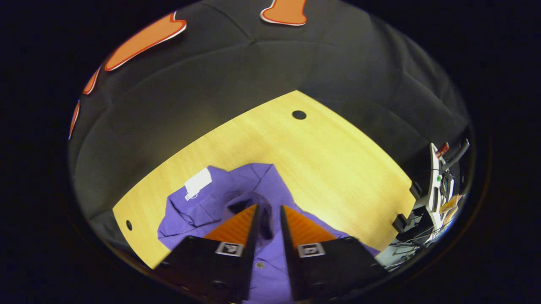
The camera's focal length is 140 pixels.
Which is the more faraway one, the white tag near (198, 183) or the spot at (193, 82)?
the white tag near (198, 183)

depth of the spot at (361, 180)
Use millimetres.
323 millimetres

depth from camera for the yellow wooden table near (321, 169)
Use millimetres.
349 millimetres

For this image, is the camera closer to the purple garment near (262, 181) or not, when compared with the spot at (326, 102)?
yes

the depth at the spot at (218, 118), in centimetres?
39.4 centimetres

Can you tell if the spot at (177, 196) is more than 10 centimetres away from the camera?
yes

